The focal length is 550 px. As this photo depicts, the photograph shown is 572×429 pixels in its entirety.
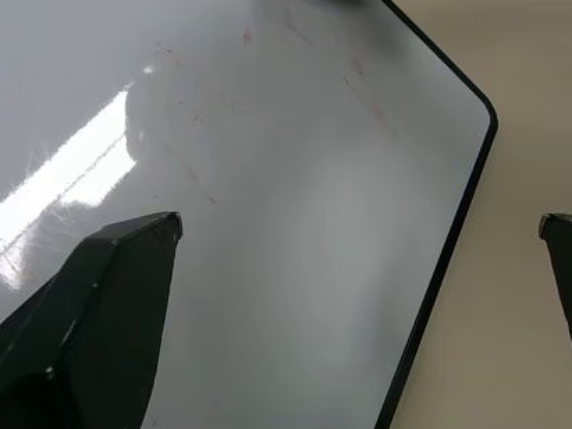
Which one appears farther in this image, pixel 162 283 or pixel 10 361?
pixel 162 283

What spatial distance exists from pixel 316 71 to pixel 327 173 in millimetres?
39

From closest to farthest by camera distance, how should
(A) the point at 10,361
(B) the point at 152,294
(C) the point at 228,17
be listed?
1. (A) the point at 10,361
2. (B) the point at 152,294
3. (C) the point at 228,17

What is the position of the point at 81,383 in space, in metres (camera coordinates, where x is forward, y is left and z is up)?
(0.065, 0.023, -0.019)

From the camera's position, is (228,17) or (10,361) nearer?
(10,361)

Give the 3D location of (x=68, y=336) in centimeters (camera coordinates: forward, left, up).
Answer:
(6.4, 2.4, -1.4)

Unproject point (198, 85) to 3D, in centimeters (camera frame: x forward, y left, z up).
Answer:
(17.6, 2.8, 4.1)

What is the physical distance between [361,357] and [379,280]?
0.027 m

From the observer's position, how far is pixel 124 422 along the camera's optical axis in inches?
3.02

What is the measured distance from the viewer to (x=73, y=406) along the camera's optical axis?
0.064 metres

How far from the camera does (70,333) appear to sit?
6.4 centimetres

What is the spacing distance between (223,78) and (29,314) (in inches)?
5.03

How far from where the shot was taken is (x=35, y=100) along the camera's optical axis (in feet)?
0.485

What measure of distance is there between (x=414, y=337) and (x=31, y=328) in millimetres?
148

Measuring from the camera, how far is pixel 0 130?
0.141m

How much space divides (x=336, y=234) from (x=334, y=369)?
4.4 cm

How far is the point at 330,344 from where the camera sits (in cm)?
17.4

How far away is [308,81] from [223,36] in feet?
0.111

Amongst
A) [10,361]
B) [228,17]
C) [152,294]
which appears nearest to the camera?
[10,361]

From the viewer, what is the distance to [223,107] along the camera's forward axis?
17.8cm

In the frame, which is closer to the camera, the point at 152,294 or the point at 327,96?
the point at 152,294

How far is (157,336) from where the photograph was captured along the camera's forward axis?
0.305 ft

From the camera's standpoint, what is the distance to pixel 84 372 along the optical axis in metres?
0.066
